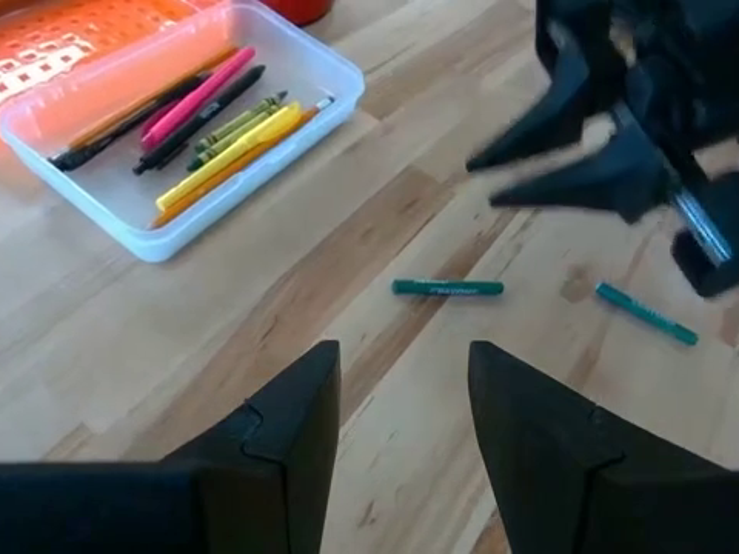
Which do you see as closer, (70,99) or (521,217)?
(70,99)

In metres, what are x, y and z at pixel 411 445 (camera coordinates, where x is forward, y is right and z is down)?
(0.268, 0.023, 0.091)

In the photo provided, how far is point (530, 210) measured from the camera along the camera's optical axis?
1.256 ft

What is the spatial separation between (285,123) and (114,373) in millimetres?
204

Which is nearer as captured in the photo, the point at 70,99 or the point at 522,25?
the point at 70,99

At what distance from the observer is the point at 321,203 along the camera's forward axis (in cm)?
34.8

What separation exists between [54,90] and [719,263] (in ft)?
1.244

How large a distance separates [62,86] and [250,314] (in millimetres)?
190

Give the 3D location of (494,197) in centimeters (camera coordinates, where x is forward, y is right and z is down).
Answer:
(27.2, 6.8, -4.3)

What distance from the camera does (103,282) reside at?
0.285 meters

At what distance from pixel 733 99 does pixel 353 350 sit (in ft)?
0.746

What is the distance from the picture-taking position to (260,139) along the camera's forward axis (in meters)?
0.350

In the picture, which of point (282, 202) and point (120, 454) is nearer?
point (120, 454)

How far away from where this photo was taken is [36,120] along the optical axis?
309mm

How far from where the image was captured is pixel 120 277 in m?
0.288

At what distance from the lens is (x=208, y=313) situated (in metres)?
0.287

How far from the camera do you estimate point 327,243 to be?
32.9 cm
